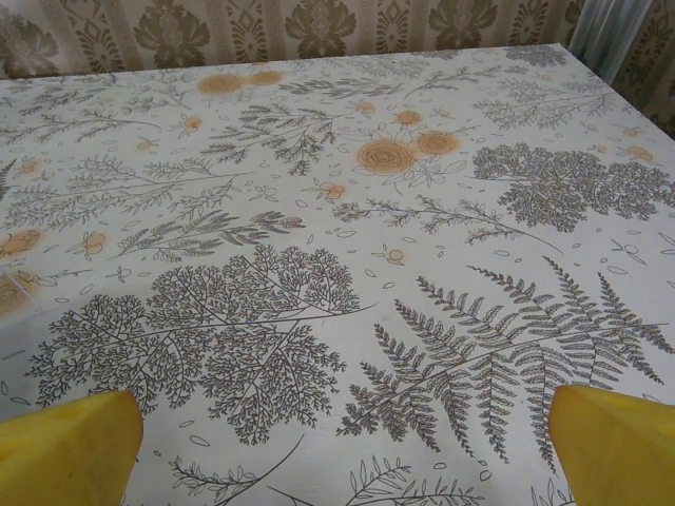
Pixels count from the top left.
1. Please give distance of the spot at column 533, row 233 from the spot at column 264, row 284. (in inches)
Best guess: 6.1 inches.
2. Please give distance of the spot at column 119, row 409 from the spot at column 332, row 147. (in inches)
Best guess: 9.6 inches.
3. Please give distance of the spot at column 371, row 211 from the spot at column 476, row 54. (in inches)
Best guess: 10.0 inches.
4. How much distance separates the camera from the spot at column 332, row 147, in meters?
Depth: 0.300 meters.
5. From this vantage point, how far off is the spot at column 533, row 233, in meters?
About 0.238 meters from the camera.
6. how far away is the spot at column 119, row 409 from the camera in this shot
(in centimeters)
Somewhere near 8.6 centimeters.
